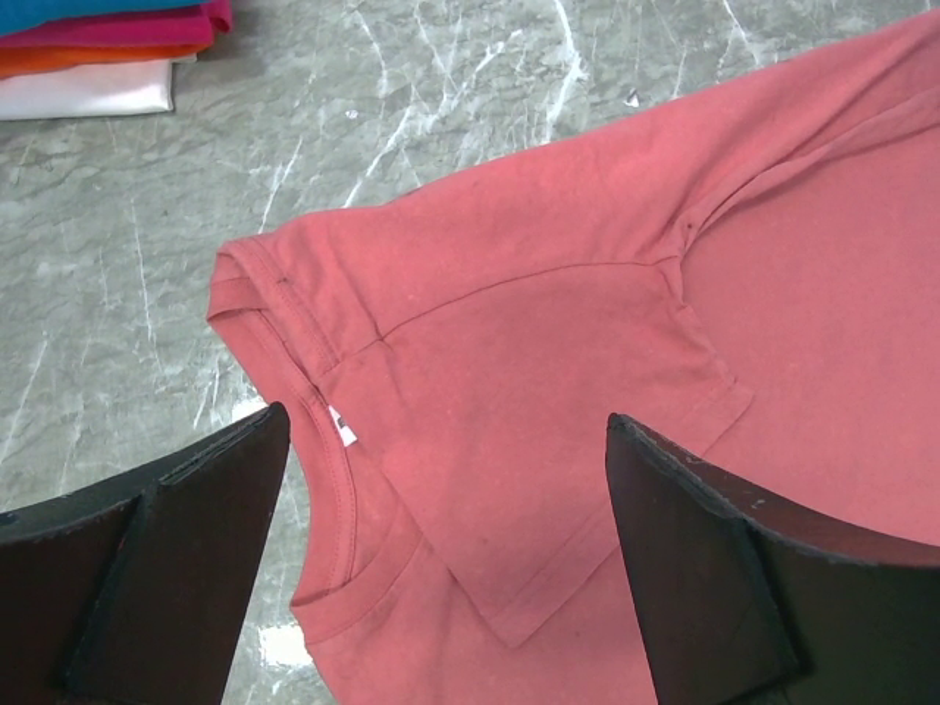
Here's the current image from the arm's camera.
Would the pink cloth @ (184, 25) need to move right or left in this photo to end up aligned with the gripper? right
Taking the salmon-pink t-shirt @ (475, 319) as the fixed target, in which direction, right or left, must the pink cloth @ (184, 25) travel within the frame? right
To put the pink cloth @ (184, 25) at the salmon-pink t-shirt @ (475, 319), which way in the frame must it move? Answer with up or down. down
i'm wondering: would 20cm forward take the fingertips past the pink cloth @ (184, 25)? nope
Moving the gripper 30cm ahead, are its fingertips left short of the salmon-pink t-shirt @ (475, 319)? nope
